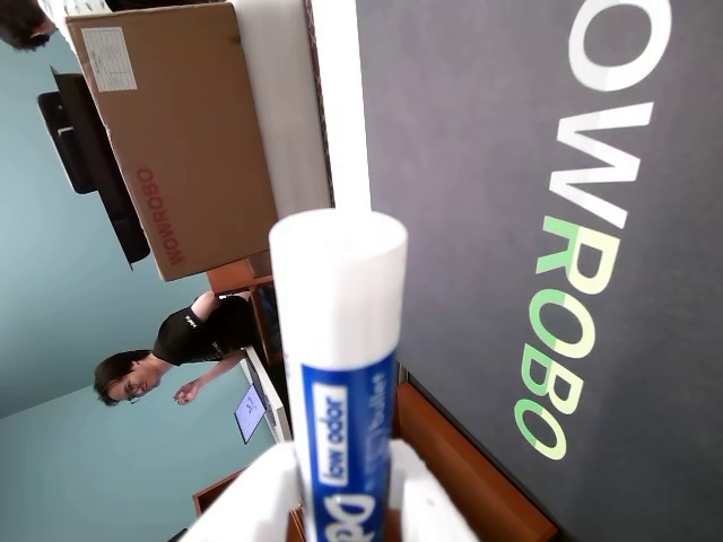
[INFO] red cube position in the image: No red cube in this image.
[INFO] brown cardboard box (x, y): 171,136
[INFO] Distance (the surface at 33,289, the surface at 38,215): 38.7 centimeters.
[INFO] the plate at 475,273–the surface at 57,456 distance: Plate not visible.
